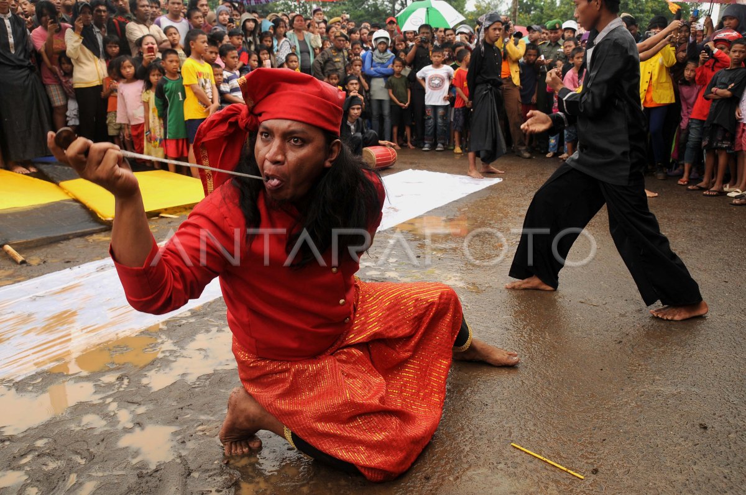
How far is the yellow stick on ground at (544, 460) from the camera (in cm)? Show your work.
Endpoints: (510, 443), (584, 478)
Physical span ≈ 30.9 cm
Span in the image = √((584 - 510)² + (478 - 443)²) = 82 px
Focal length ≈ 600 px
Depth = focal length × physical span / span in the image = 600 × 30.9 / 82 = 226.1 cm
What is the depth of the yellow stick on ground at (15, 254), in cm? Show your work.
Endpoints: (3, 244), (24, 264)
Physical span ≈ 21.3 cm
Span in the image = √((24 - 3)² + (264 - 244)²) = 29 px
Depth = focal length × physical span / span in the image = 600 × 21.3 / 29 = 440.7 cm
